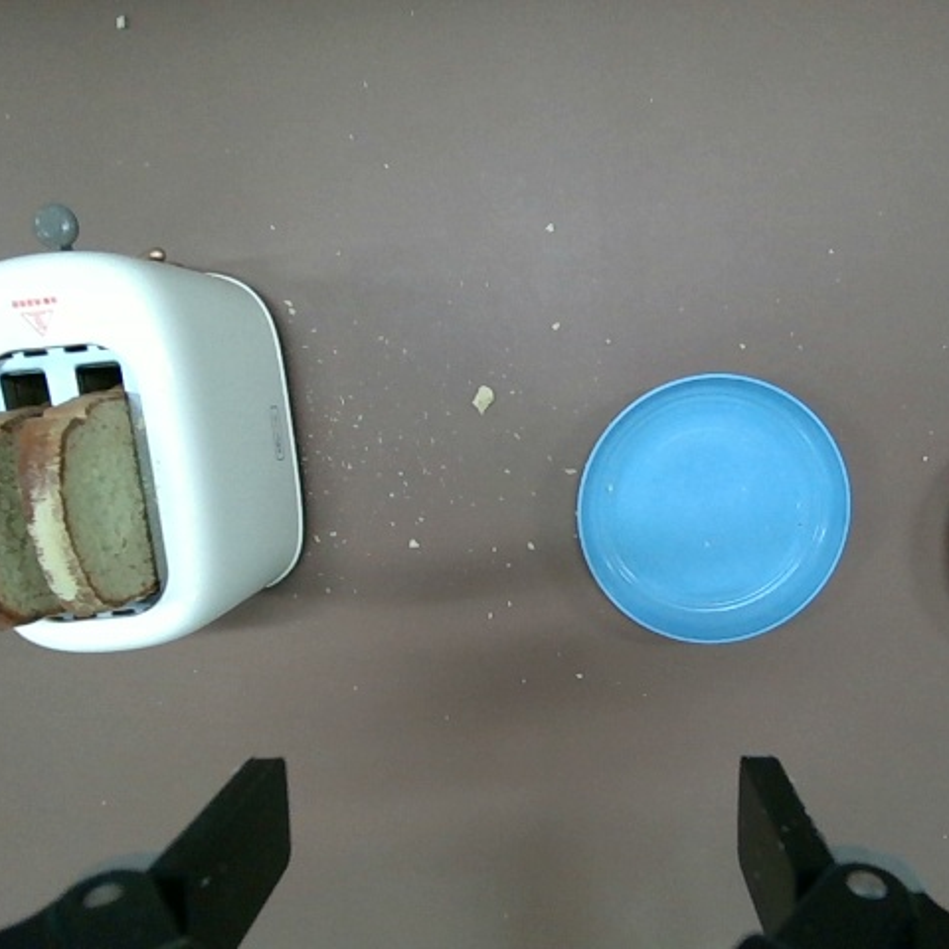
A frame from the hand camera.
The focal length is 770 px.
**Question:** If this photo were flipped left-to-right, on which side would the toaster appear, left or right?
**Answer:** right

**Question:** For the toaster to be kept by the crop, which half of the frame should be trimmed off, right or left?
**Answer:** right

